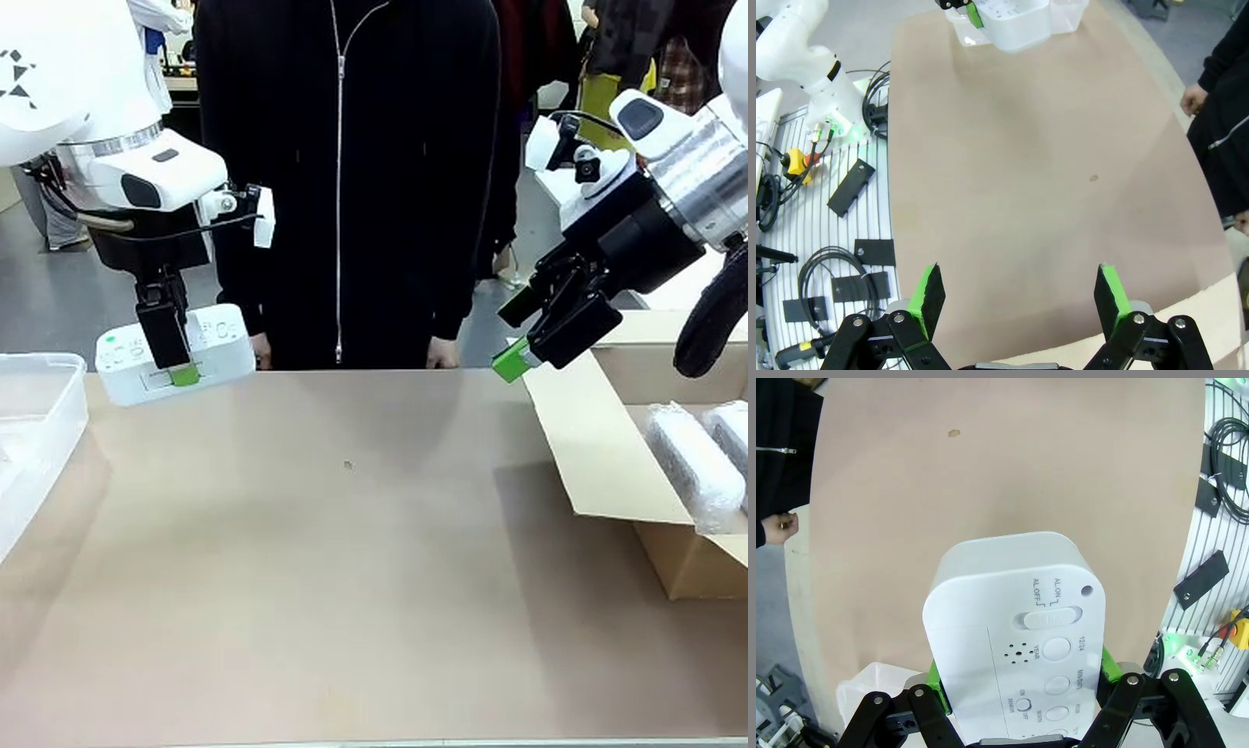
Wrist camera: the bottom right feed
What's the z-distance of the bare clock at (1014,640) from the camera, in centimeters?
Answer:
approximately 10.2 cm
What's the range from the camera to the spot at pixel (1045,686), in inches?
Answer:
approximately 4.4 in
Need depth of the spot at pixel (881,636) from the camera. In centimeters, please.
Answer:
approximately 43.5 cm
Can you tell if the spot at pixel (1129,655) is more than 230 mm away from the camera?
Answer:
yes
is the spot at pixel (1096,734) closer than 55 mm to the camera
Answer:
no
